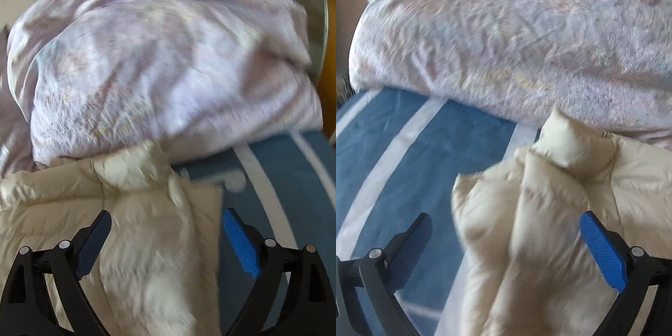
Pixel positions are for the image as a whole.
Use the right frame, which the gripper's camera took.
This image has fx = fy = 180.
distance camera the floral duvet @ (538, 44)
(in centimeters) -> 16.3 centimeters
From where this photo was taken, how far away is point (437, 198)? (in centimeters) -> 15.9 centimeters
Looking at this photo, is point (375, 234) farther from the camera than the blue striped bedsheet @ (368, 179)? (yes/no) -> no
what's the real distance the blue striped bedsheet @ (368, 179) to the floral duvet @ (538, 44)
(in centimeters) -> 22.9 centimeters
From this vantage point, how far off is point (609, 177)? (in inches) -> 6.4 inches
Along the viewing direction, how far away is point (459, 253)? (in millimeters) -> 136 millimeters
